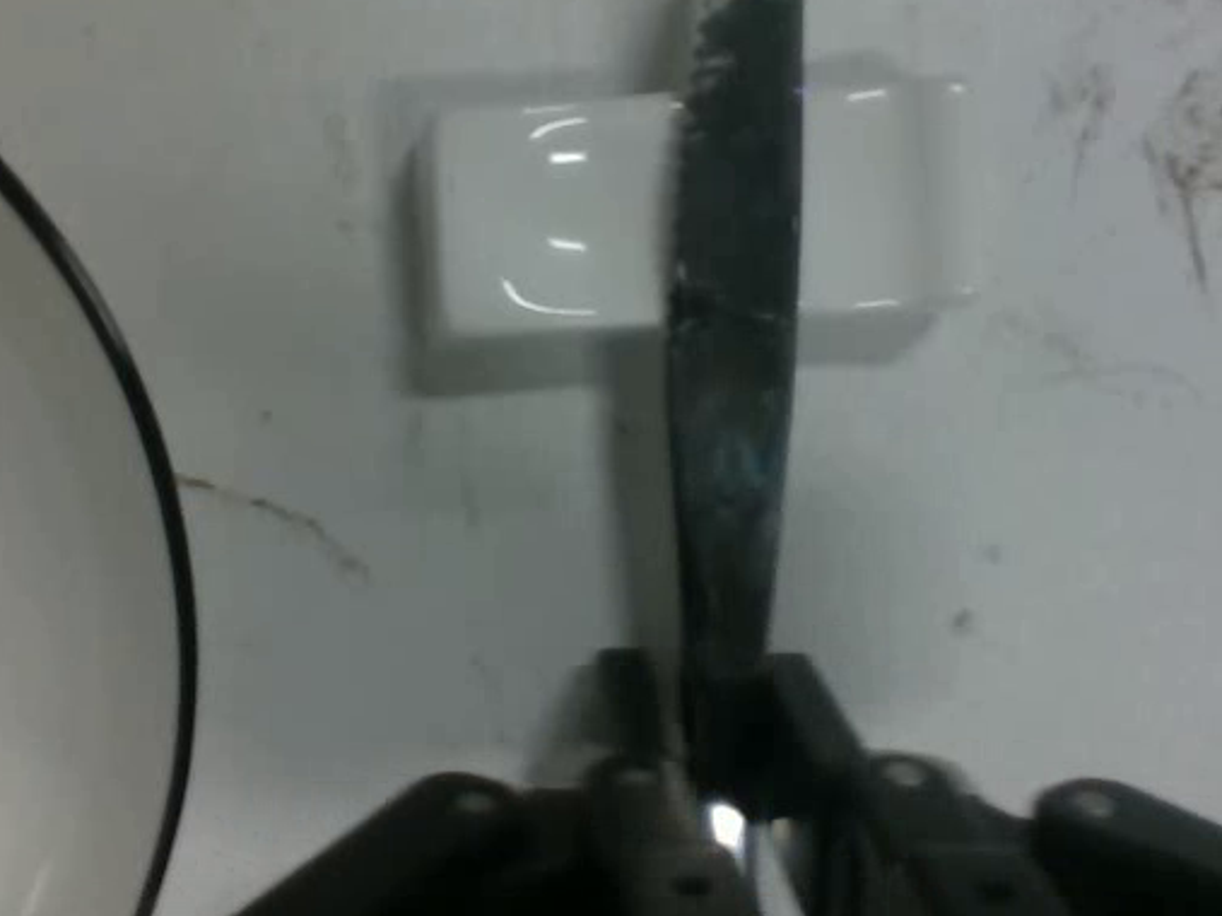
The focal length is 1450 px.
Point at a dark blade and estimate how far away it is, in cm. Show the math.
Position in the image: (738, 377)
Endpoints: (666, 281), (798, 287)
Size in pixels = sqrt((798 - 666)^2 + (287 - 281)^2) = 132 px
Actual size ≈ 1.7 cm
Depth = focal length * actual size / size in pixels = 1450 * 1.7 / 132 = 18.7 cm
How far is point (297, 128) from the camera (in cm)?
20.2
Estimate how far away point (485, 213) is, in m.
0.187
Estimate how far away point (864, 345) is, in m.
0.206
